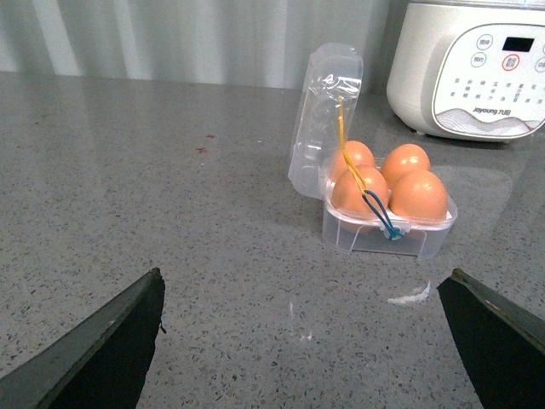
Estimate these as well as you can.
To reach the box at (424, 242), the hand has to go right.
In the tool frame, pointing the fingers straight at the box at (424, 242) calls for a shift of 10.5 cm right and 7.8 cm down.
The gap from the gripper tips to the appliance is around 42.9 cm.
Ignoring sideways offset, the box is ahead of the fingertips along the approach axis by 12.9 cm.
